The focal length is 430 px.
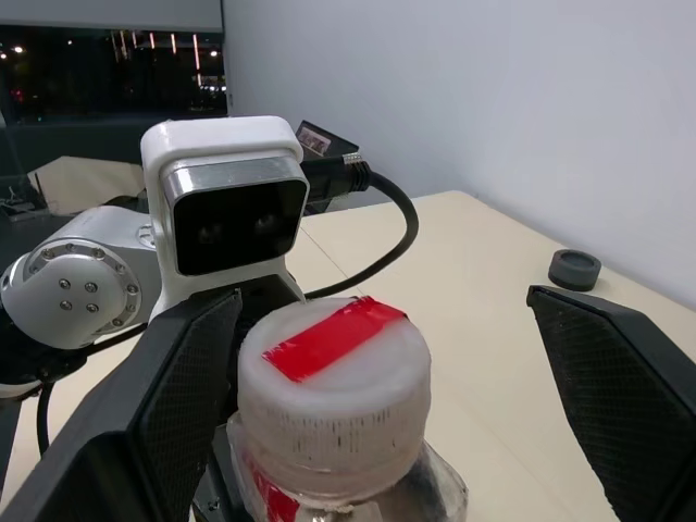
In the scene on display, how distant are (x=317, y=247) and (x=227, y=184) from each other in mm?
531

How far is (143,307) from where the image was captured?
0.728 ft

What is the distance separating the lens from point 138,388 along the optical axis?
62 millimetres

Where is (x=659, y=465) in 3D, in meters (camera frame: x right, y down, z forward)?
(0.047, 0.031, 0.063)

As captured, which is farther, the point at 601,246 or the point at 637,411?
the point at 601,246

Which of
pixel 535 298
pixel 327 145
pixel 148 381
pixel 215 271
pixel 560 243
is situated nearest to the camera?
pixel 148 381

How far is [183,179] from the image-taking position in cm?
11.0

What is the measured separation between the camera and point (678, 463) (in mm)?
64

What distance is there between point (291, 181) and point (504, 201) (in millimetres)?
735

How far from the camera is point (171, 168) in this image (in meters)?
0.113

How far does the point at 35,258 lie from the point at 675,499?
0.242 meters

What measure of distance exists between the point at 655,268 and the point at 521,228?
0.203 m

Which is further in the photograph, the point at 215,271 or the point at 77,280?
the point at 77,280

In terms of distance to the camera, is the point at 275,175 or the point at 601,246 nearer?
the point at 275,175

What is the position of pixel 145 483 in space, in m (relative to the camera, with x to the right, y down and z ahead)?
(-0.028, 0.032, 0.061)

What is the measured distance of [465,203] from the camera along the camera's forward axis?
0.810 m

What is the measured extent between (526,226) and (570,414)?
725 mm

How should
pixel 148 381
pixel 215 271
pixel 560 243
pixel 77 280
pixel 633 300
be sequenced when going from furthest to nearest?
pixel 560 243, pixel 633 300, pixel 77 280, pixel 215 271, pixel 148 381

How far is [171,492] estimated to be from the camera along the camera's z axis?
2.56 inches

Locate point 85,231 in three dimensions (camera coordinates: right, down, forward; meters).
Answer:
(-0.125, -0.014, 0.208)

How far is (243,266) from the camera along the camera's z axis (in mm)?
146

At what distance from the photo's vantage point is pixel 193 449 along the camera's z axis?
2.80 inches

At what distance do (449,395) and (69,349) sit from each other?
0.318 metres
